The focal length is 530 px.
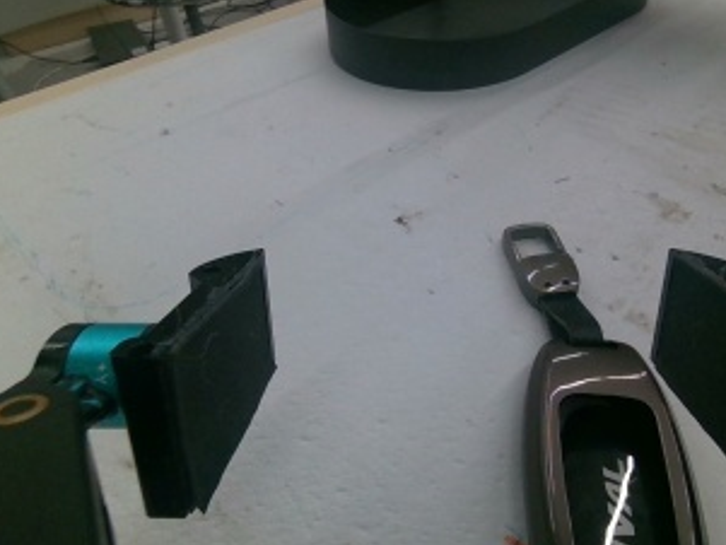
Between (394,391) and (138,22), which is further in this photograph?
(138,22)

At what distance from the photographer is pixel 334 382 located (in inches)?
6.71

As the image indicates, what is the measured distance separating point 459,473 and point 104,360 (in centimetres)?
10.1

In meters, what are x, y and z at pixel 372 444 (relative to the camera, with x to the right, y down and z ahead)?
(0.003, 0.050, 0.153)

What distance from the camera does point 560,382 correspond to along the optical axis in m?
0.141

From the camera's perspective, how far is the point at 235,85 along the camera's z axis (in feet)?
1.107

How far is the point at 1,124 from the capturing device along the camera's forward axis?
32.4 centimetres

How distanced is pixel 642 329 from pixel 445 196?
10.2 cm

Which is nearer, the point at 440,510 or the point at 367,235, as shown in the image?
the point at 440,510

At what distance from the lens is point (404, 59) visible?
301 millimetres

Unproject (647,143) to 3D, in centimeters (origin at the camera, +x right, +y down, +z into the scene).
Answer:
(14.7, -6.7, 25.5)

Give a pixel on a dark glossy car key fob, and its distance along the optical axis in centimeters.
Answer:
[611,456], 13.4 centimeters

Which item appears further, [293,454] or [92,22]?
[92,22]

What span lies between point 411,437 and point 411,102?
21.2 centimetres

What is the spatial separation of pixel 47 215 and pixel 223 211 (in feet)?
0.263

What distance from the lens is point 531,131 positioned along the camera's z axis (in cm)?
27.1

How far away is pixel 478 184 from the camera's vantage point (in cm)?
24.0

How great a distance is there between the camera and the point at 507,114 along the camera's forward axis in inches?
11.27
